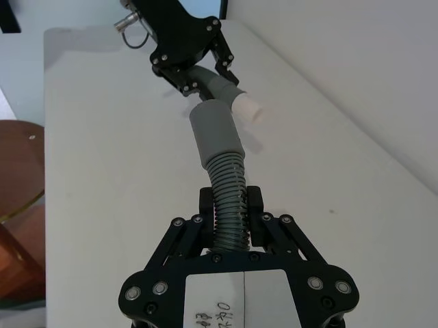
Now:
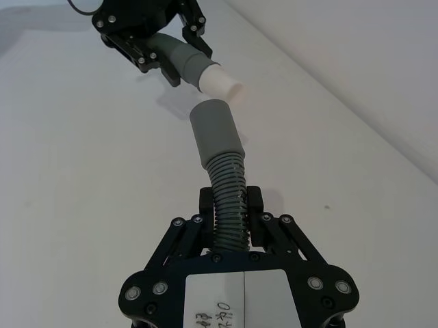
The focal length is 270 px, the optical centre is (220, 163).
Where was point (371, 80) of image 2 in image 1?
[375, 101]
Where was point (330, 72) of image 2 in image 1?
[338, 92]
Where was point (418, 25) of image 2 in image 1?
[414, 55]
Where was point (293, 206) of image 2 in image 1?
[299, 211]
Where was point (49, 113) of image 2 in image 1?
[88, 122]
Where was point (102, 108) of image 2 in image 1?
[133, 118]
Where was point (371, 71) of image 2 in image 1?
[374, 93]
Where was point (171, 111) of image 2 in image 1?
hidden
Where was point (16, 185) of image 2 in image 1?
[61, 181]
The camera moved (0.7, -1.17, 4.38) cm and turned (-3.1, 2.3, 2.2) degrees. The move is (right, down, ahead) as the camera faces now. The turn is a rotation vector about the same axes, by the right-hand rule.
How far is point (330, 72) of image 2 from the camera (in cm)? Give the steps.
Same point in image 1: (338, 92)
Lens distortion: small
Without the rotation = (338, 92) rotated by (3.1, -2.3, -2.2) degrees = (324, 73)
Disparity in x = 324 - 330 = -6 px, too small to triangulate
Depth by eye ~ 45.9 cm
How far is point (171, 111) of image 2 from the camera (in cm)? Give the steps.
Same point in image 1: hidden, so can't triangulate
Depth by eye ~ 38.1 cm
